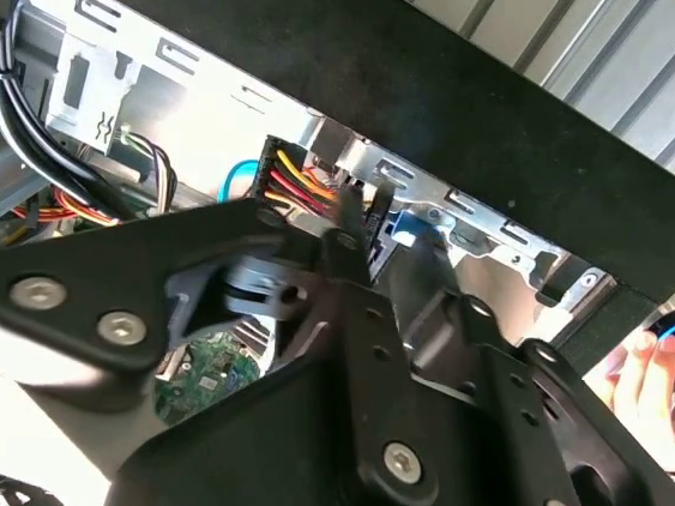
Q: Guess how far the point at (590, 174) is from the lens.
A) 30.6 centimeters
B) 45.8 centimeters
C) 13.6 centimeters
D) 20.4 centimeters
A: C)
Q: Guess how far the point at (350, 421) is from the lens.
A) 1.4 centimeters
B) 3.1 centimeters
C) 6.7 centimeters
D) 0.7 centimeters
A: C)
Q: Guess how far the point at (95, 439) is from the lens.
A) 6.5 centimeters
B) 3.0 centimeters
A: A)
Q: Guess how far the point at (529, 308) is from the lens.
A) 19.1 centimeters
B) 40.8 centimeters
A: A)
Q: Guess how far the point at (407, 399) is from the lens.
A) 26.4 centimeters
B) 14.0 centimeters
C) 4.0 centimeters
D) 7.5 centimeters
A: D)
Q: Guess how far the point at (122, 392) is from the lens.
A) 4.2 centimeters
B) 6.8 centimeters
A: B)
